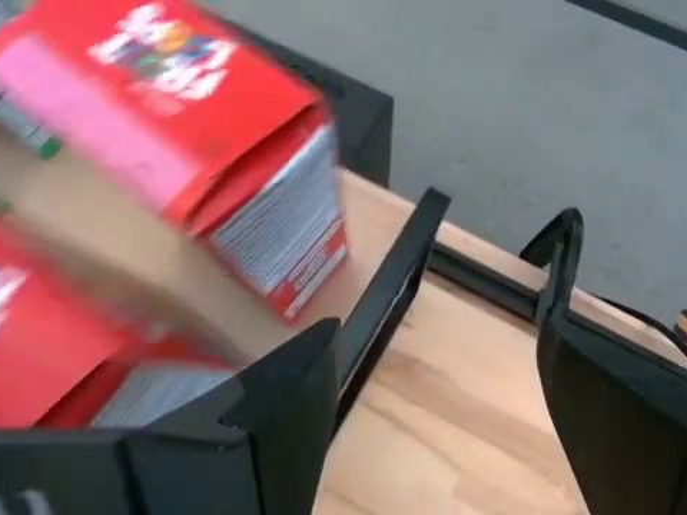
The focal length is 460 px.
<question>How wide is the pink label located at (95, 123), for grasping purposes? Tell me briefly.</question>
<answer>Width-wise, the pink label located at (95, 123) comes in at 1.2 centimetres.</answer>
